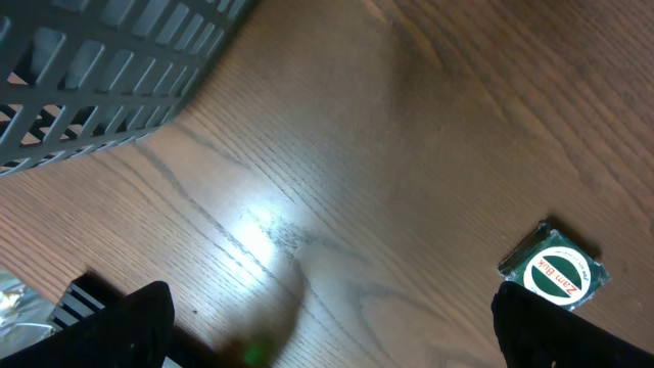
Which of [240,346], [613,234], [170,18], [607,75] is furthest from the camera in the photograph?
[240,346]

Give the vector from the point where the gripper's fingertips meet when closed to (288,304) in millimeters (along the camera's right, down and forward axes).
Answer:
(-42, 92, 254)

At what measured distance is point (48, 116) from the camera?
0.168 m

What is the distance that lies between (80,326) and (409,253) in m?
0.292

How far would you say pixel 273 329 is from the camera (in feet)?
1.170

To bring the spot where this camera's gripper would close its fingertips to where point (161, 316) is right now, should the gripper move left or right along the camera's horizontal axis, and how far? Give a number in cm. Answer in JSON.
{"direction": "left", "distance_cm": 4.6}

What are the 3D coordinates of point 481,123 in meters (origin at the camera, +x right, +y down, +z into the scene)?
(0.138, -0.056, 0.300)

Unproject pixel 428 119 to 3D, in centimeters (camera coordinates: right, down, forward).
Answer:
(9.1, -6.0, 30.3)

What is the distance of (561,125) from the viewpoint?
0.966 feet

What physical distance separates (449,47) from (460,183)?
12.3 cm

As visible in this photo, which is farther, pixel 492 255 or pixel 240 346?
pixel 240 346

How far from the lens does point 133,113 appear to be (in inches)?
9.01

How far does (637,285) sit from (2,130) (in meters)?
0.484

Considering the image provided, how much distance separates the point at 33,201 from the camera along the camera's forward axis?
0.352 meters

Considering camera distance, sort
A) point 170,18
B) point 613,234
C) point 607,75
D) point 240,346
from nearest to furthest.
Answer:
point 170,18 → point 607,75 → point 613,234 → point 240,346

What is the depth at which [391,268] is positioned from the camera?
33.2cm

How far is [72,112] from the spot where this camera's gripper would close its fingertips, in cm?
16.7

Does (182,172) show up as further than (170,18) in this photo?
Yes

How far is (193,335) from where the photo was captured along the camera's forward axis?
0.367 metres

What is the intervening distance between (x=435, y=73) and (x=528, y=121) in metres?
0.094

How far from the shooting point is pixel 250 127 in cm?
31.8

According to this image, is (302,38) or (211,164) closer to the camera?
(302,38)

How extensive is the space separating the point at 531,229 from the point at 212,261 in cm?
32.0

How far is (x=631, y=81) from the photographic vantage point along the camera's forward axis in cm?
28.3

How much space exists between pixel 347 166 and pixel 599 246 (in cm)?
25.1

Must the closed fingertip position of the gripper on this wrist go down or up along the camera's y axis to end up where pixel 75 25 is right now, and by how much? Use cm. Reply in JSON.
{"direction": "up", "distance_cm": 9.9}

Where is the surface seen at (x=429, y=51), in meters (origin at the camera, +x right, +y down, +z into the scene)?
(0.089, -0.118, 0.293)
